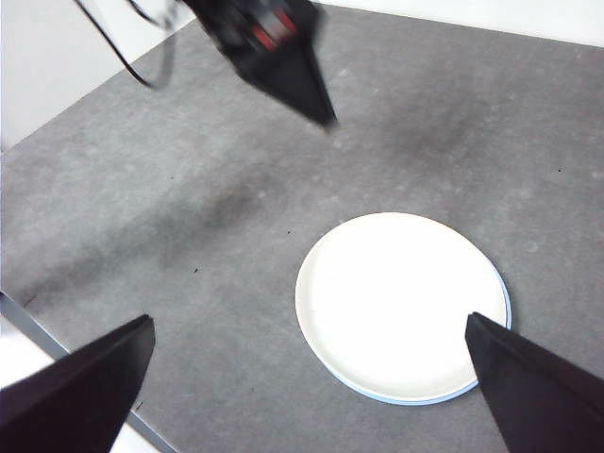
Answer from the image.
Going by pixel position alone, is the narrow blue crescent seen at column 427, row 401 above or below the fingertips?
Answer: The narrow blue crescent seen at column 427, row 401 appears below the fingertips in the shot.
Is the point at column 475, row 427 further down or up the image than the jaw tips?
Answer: The point at column 475, row 427 is further down in the image.
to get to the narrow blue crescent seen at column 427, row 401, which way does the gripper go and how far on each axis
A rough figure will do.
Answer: Roughly 10 centimetres right, 20 centimetres down and 19 centimetres forward.
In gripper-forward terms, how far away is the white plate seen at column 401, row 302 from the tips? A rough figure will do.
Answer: Something like 28 centimetres.
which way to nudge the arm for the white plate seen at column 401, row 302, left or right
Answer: Right, judging by the image.
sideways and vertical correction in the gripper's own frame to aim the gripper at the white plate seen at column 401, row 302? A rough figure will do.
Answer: Aligning the claw with the white plate seen at column 401, row 302 in the end effector's frame takes 10 centimetres right and 17 centimetres down.
